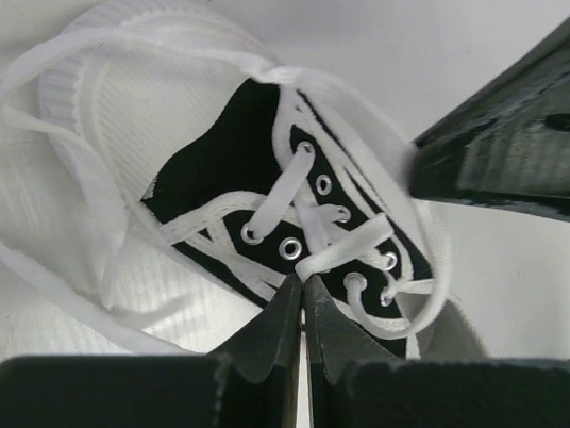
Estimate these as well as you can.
1. Along the viewing direction, how far away is the spot at column 466, row 43, in mm? No need to be exact.
294
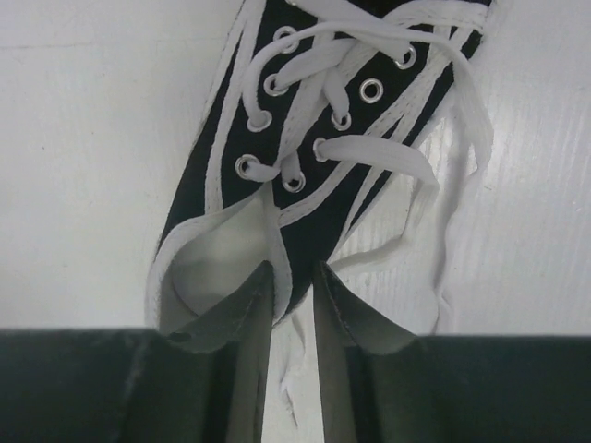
2. Along the viewing direction, how far away is the spot at column 390, row 205, in mm? No need to be exact.
197
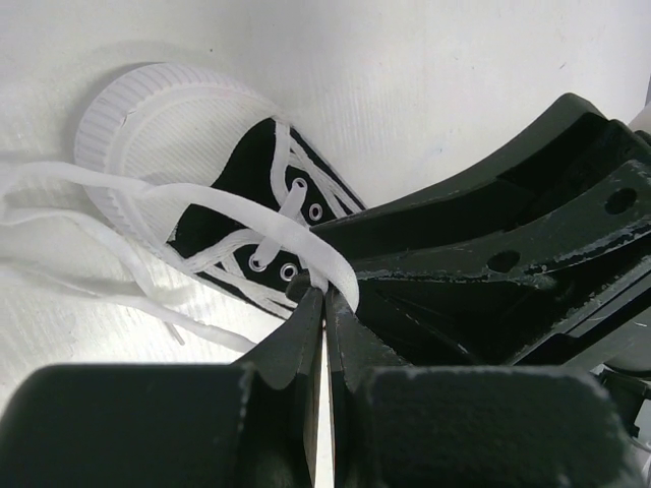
3. Along the viewing direction, how far away is the spot at column 284, row 311, in mm? No need to be exact.
198
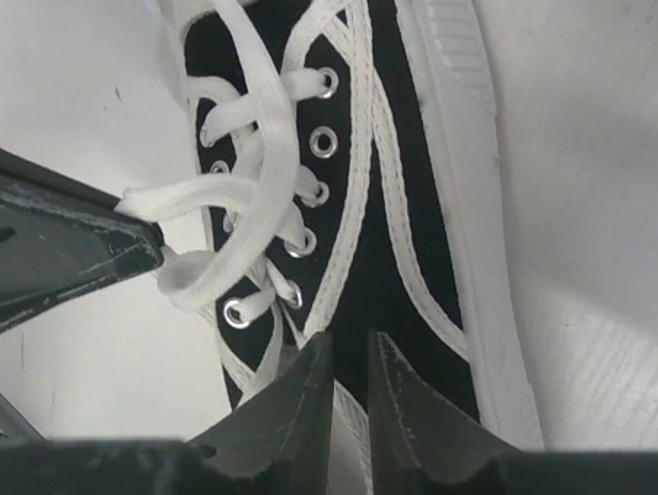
4. Along the viewing direction, how far away is the spot at column 89, row 44, in mm? No need to be exact.
290
